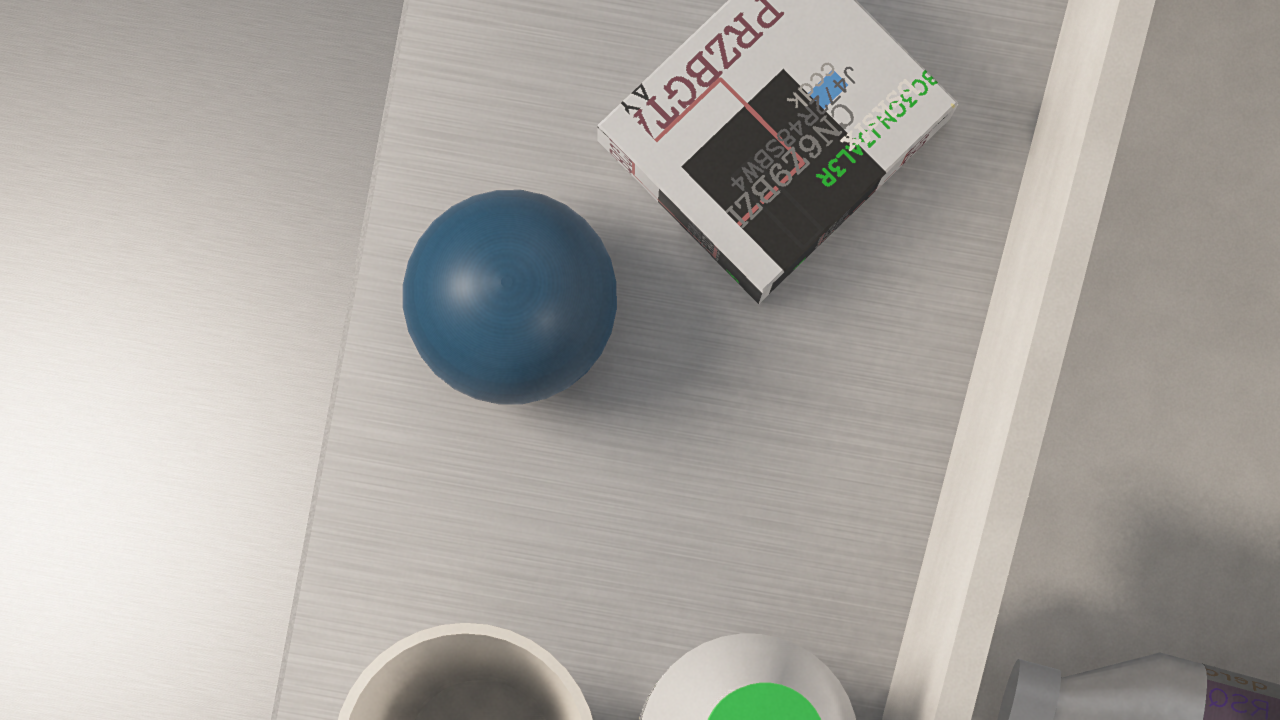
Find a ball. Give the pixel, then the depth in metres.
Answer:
(510, 296), 0.970 metres

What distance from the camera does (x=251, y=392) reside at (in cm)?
173.2

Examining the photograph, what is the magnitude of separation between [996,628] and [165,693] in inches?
30.93

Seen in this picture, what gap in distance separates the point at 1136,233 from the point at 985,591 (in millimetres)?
218

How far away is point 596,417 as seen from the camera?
3.387 ft

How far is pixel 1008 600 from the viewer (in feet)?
3.36

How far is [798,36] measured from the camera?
1.02m

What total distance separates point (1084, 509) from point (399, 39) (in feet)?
0.88

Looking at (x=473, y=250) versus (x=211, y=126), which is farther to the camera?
(x=211, y=126)

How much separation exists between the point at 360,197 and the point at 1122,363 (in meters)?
0.78

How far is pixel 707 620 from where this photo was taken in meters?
1.02

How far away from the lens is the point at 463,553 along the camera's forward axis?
3.369ft

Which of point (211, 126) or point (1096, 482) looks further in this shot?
point (211, 126)

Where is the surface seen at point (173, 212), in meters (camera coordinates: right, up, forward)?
(-0.252, 0.080, 1.743)

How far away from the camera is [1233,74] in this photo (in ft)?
3.42

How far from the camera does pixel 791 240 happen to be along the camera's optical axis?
101.1cm

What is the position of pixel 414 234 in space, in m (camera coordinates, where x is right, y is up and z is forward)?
(-0.072, 0.040, 1.039)

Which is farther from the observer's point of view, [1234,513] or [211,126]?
[211,126]
